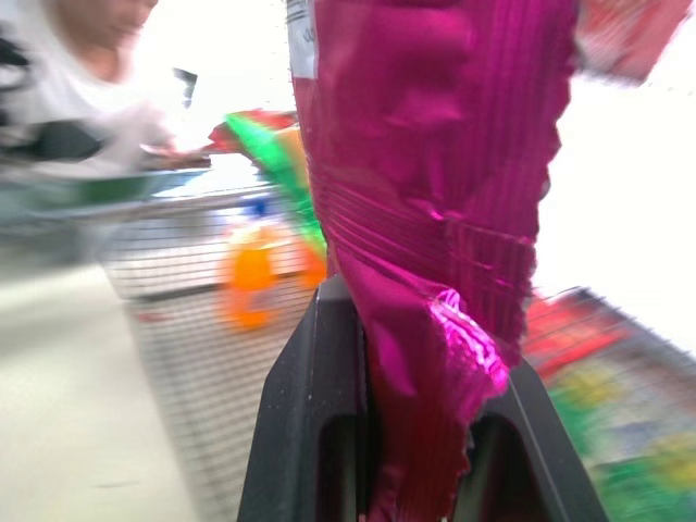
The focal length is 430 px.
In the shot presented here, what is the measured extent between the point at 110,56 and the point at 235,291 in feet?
2.026

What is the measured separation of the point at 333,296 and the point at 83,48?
35.65 inches

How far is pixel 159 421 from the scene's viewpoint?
38.4 centimetres

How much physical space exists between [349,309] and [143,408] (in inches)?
15.53

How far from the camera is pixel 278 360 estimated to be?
0.216 feet

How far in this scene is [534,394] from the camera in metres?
0.065

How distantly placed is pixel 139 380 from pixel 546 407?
433mm

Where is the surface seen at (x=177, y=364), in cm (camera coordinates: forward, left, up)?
(44.7, 17.5, -10.9)

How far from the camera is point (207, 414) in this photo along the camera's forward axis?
1.325 ft

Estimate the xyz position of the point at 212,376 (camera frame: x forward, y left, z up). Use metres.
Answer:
(0.445, 0.138, -0.121)

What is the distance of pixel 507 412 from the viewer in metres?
0.062

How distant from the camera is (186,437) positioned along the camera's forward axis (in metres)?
0.377

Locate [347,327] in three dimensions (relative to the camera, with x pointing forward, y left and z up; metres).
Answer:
(0.066, 0.000, -0.010)

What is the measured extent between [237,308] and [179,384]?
0.318 feet

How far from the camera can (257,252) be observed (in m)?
0.450

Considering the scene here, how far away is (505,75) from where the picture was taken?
0.062 meters

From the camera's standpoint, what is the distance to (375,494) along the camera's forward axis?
0.216 ft
